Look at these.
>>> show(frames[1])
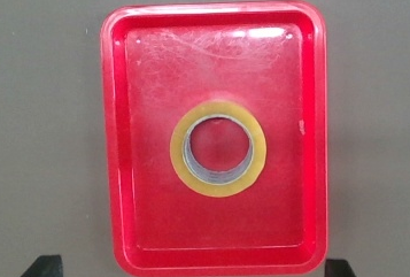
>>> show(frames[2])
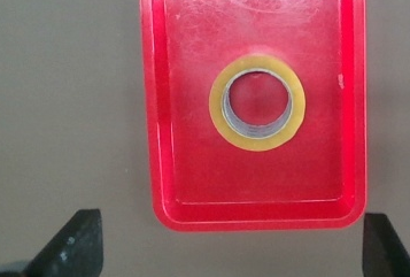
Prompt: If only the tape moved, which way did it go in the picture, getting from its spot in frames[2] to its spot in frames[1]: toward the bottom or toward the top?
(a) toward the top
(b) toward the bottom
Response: b

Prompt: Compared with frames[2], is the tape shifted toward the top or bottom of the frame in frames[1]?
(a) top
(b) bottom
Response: b

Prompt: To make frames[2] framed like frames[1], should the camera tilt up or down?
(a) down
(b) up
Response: b

